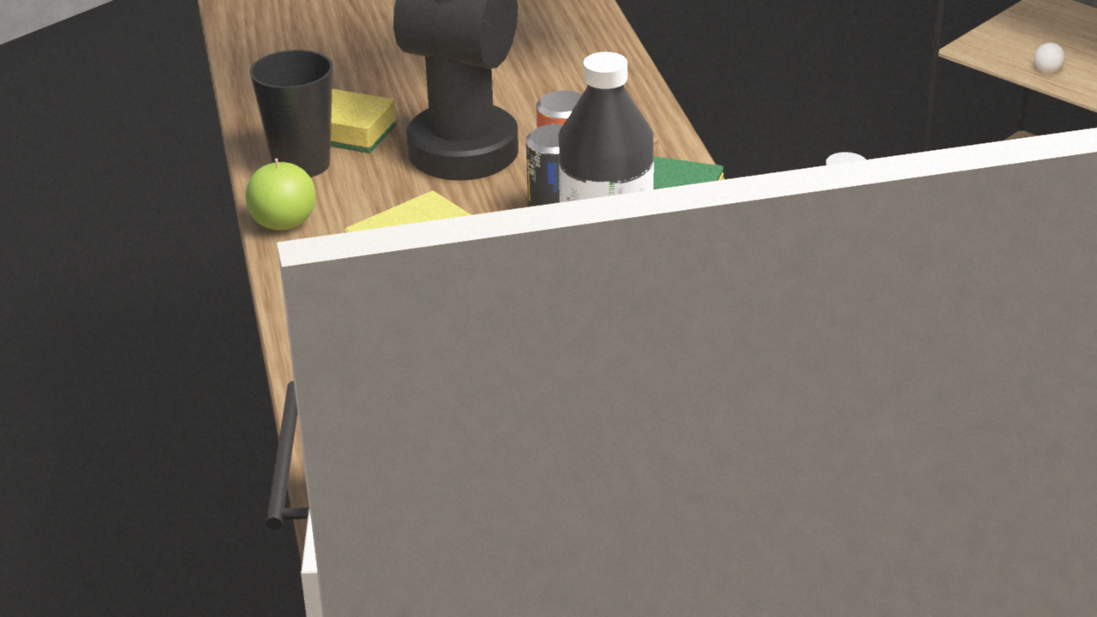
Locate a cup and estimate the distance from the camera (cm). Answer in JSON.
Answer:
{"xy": [296, 107], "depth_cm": 193.4}

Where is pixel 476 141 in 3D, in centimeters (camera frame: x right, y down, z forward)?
(-7.5, -17.4, 197.9)

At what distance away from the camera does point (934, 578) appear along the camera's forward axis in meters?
1.010

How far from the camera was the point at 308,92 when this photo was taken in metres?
1.928

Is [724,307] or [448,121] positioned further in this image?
[448,121]

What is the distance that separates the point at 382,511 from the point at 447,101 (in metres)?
1.102

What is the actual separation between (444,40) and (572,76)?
0.977 feet

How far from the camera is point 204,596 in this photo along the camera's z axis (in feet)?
8.396

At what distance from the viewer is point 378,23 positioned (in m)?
2.296

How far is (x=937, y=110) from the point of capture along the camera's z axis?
3634mm

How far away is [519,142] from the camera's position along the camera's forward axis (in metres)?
2.046

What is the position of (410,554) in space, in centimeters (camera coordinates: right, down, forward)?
(-6.6, 11.9, 91.7)

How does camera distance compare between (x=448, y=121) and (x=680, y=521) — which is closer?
(x=680, y=521)

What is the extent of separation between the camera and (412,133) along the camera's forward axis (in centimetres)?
199.7

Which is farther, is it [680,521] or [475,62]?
[475,62]

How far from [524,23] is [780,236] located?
146.4 cm

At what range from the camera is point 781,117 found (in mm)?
3625

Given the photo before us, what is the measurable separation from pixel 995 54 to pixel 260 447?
122.2cm
